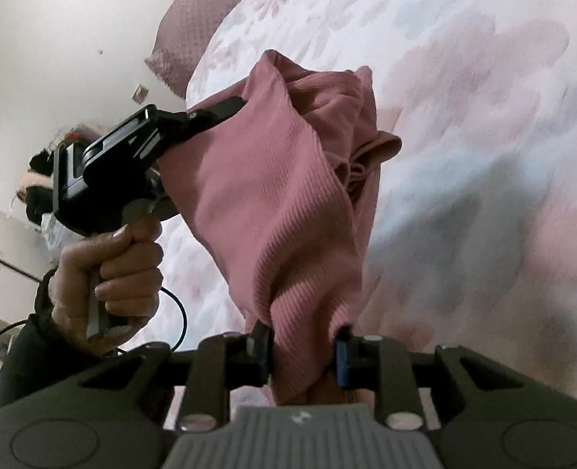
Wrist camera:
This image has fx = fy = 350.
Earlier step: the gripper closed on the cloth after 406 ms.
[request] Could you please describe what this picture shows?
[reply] A black gripper holds up a bunched piece of pinkish-red cloth above a pale, patterned surface, while a hand on the left grips a black handle of a similar-looking device.
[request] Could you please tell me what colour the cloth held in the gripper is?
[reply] The cloth is a dusty pink, reddish colour.
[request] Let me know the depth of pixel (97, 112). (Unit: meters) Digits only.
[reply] 2.86
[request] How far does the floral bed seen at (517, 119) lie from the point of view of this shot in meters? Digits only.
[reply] 0.24
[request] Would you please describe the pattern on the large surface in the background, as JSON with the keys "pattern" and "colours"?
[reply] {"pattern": "soft, blurry floral-like patches", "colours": ["white", "pink", "blue-grey"]}
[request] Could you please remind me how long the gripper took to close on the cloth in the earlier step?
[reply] It took 406 ms.
